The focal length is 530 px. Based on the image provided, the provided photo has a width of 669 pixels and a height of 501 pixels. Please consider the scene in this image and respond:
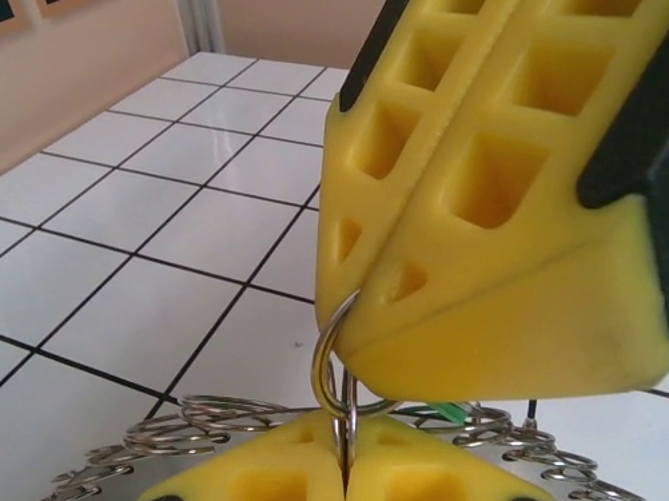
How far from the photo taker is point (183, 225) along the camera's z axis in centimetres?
43.5

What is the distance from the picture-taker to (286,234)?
1.378 ft

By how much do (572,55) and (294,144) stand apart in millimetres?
487

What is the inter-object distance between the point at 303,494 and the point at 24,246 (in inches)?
16.81

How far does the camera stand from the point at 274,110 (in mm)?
591

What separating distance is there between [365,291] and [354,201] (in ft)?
0.044

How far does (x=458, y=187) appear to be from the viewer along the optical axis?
0.063 meters

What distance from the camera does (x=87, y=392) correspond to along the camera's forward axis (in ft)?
1.028

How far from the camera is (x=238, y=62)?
71.1cm

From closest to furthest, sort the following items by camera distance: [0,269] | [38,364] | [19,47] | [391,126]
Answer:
[391,126] < [38,364] < [0,269] < [19,47]

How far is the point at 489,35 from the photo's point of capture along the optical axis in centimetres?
6.4

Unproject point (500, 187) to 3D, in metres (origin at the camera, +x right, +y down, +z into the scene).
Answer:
(0.020, -0.008, 0.064)

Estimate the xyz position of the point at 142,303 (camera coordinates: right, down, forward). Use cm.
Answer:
(-13.3, 3.7, 36.7)

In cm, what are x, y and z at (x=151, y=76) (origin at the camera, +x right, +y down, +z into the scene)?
(-24.8, -23.6, 71.4)

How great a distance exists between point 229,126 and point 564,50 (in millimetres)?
540

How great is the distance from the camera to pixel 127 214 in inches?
17.68

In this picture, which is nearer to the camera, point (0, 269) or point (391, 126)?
point (391, 126)

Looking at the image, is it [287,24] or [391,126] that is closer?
[391,126]

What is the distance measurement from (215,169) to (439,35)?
0.450 m

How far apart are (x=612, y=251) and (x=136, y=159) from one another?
20.73 inches

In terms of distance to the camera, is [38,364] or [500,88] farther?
[38,364]

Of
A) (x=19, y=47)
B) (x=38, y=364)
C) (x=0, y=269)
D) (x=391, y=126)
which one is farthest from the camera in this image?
(x=19, y=47)

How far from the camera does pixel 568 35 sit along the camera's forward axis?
0.056m
